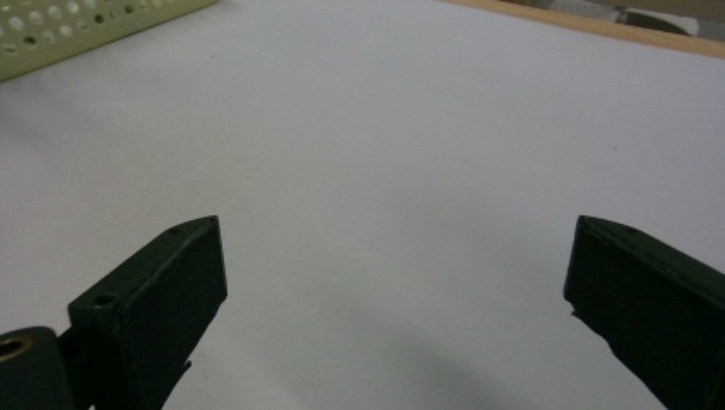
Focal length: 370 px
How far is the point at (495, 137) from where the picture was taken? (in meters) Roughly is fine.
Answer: It's roughly 0.23 m from the lens.
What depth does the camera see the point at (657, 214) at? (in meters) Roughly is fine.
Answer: The camera is 0.18 m from the point at (657, 214).
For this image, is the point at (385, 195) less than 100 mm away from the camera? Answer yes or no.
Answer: no
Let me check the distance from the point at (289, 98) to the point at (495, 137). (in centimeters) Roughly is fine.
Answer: They're about 15 cm apart.
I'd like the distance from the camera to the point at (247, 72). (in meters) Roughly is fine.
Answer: It's about 0.31 m away.
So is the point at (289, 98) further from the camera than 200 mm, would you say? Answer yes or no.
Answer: yes
